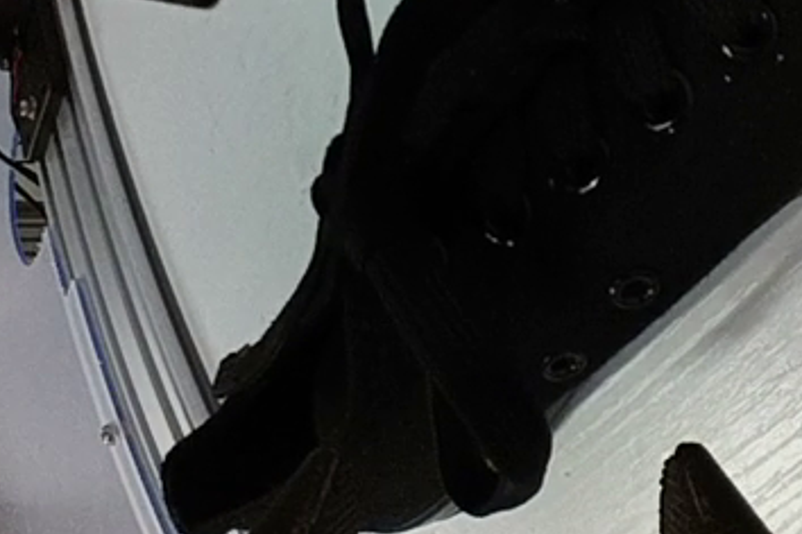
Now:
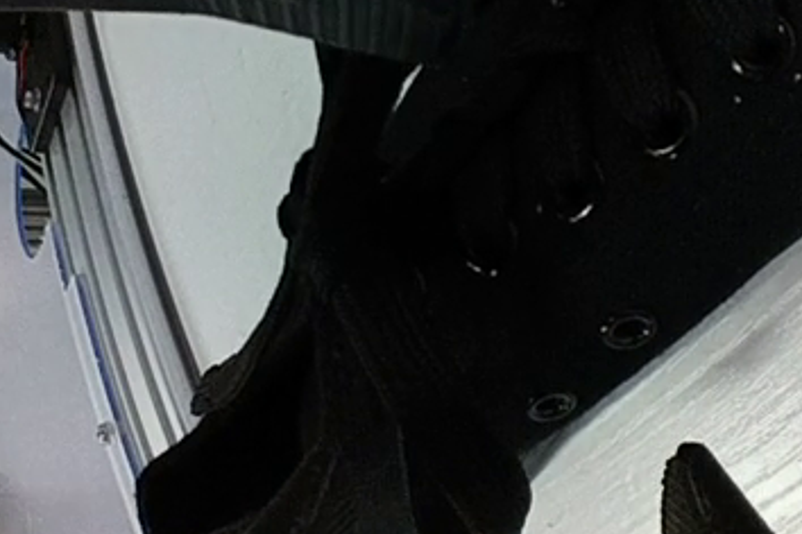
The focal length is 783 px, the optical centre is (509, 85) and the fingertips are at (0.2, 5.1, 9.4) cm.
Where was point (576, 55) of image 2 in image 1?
[581, 44]
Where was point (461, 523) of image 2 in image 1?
[489, 472]
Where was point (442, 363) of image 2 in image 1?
[464, 328]
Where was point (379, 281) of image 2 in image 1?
[403, 256]
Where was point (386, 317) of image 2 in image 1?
[411, 288]
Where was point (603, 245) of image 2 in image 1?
[610, 214]
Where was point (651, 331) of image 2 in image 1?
[654, 291]
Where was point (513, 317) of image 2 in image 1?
[529, 283]
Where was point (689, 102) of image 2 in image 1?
[685, 83]
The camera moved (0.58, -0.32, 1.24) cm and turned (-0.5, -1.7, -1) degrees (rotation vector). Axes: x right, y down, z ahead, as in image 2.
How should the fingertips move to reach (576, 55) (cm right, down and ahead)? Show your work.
In image 1: (581, 44)
Lens distortion: small
With the camera's turn undone = (581, 44) rotated by (0.5, 1.7, 1) degrees = (605, 38)
Shift in x = 605 − 576 = 29 px
Pixels from centre = 605 − 509 = 96 px
Depth = (focal length × move right − pixels from centre × move ahead) ÷ shift = (783 × 0.58 − 96 × 1.24) ÷ 29 = (454.14 − 119.04) ÷ 29 = 335.1 ÷ 29 = 11.6 cm
Right of the camera = (x − centre x) × depth ÷ focal length = (576 − 509) × 11.6 ÷ 783 = 1.0 cm
Down from the camera = (y − centre y) × depth ÷ focal length = (55 − 85) × 11.6 ÷ 783 = -0.4 cm
From the fingertips = (right, down, depth) − fingertips = (1.0, -0.4, 11.6) − (0.2, 5.1, 9.4) = (0.8, -5.5, 2.2) cm
Between the fingers? no
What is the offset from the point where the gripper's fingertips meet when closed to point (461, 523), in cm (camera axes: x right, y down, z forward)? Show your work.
In image 1: (489, 472)
Lens distortion: too large to triangulate
Depth ≈ 9.6 cm
Right of the camera ≈ -0.7 cm
Down from the camera ≈ 6.0 cm
From the fingertips = (right, down, depth) − fingertips = (-0.7, 6.0, 9.6) − (0.2, 5.1, 9.4) = (-0.9, 0.9, 0.2) cm
Between the fingers? yes
